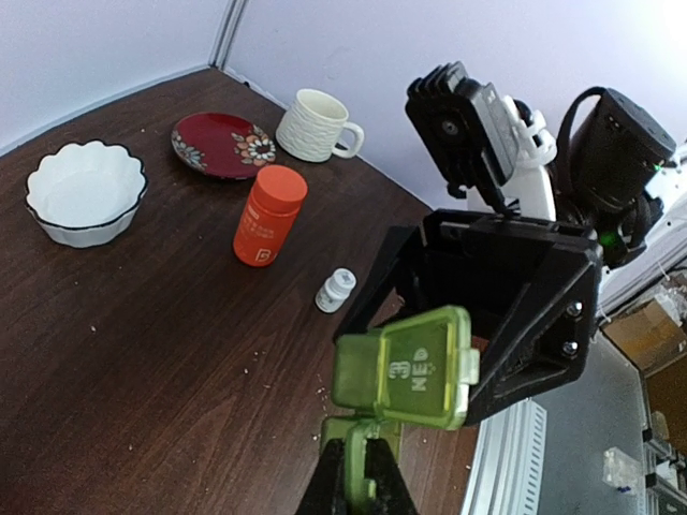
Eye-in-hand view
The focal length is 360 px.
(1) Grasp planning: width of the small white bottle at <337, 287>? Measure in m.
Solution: 0.029 metres
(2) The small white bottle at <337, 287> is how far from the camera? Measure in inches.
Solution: 14.8 inches
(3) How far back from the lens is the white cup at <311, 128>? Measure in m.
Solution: 0.513 metres
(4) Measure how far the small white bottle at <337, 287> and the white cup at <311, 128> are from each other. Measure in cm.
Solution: 27.1 centimetres
